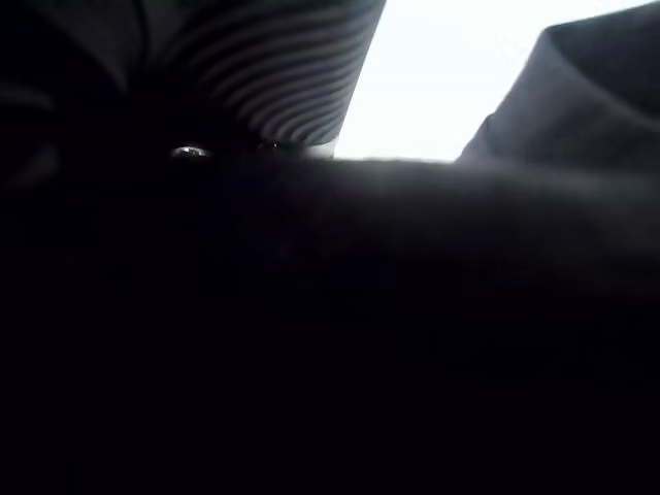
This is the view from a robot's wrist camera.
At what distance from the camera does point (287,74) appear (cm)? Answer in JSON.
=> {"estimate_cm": 6.4}
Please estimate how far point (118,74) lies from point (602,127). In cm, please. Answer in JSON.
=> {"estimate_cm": 15.0}
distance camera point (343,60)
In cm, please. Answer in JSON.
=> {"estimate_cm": 7.2}
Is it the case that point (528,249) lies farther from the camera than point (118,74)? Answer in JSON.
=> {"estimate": true}
